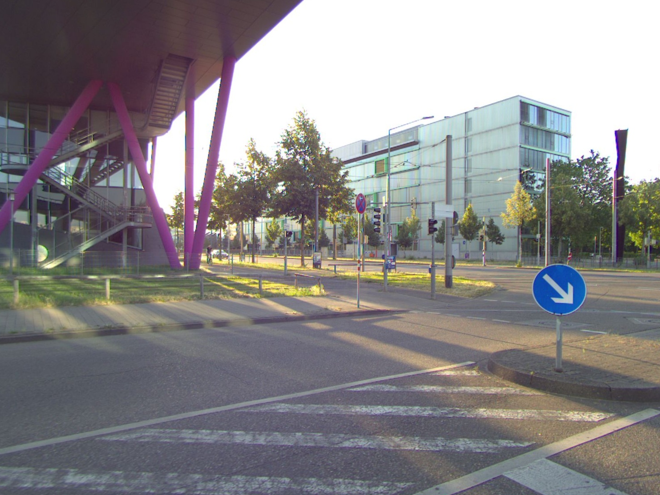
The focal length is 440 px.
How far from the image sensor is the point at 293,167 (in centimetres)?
3601

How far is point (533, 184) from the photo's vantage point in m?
71.1

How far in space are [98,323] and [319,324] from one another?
4.58 metres

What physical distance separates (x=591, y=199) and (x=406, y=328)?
226ft

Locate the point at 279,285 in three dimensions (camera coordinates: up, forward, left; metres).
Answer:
(-1.54, 18.42, 2.17)

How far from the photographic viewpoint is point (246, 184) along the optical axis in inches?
1791

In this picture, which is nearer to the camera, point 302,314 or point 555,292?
point 555,292

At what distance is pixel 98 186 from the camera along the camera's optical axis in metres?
32.6

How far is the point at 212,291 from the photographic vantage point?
15104 mm

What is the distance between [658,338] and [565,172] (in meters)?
69.8

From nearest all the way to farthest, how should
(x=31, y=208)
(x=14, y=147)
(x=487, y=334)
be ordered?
(x=487, y=334)
(x=31, y=208)
(x=14, y=147)

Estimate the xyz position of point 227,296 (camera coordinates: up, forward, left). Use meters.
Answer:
(-1.44, 13.34, 3.17)

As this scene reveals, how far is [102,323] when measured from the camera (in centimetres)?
845

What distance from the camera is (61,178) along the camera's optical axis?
3253 centimetres

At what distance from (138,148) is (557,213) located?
5311 cm

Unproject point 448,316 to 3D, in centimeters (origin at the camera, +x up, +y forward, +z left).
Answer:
(-164, 1104, -291)

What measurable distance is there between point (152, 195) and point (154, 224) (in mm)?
7654

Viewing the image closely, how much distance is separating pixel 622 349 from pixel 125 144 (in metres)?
29.5

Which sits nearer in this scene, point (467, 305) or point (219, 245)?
point (467, 305)

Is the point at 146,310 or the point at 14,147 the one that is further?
the point at 14,147

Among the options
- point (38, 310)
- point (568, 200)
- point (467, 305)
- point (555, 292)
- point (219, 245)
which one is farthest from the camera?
point (568, 200)

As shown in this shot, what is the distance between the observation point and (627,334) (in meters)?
7.79

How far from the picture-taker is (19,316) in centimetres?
904
